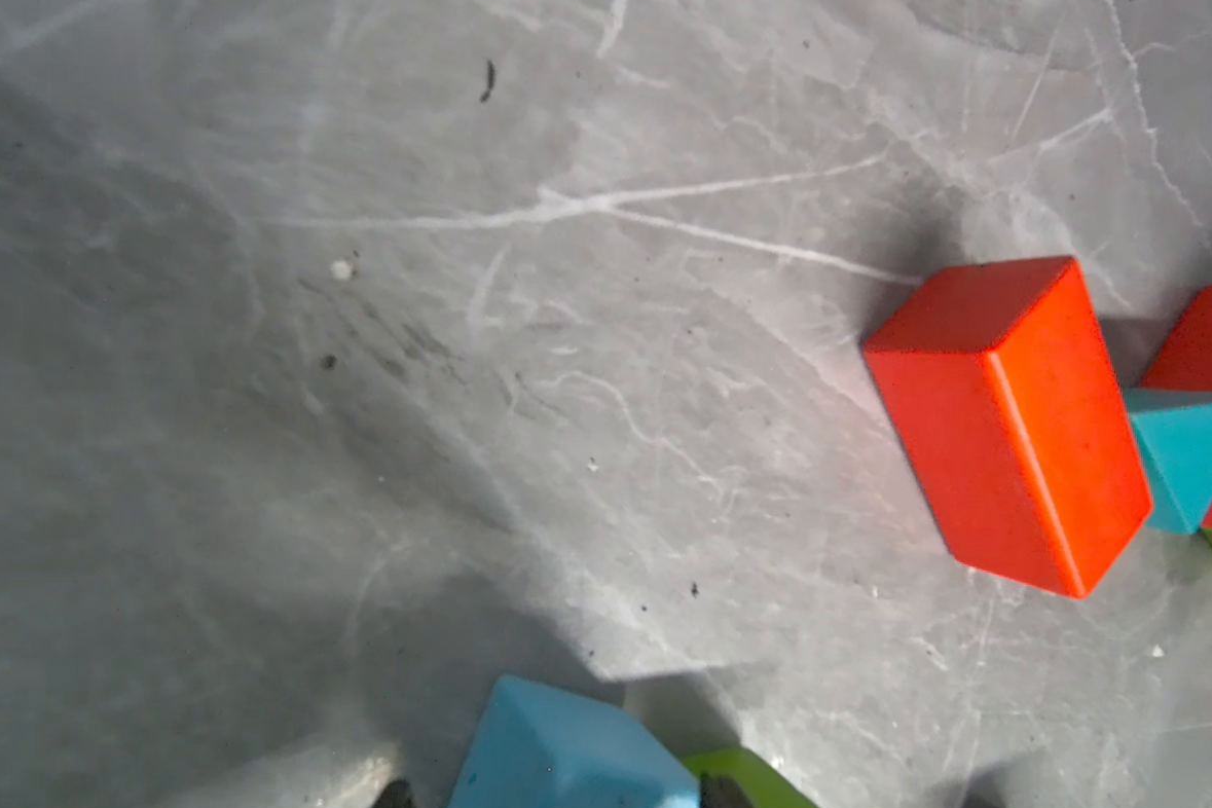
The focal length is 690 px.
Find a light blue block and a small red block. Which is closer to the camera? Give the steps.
Light blue block: at (1190, 430), depth ≈ 15.1 cm
Small red block: at (991, 365), depth ≈ 12.4 cm
Depths: 12.4 < 15.1
Closer: small red block
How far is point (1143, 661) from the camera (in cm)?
20.8
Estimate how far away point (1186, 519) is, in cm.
15.5
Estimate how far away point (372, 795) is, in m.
0.11
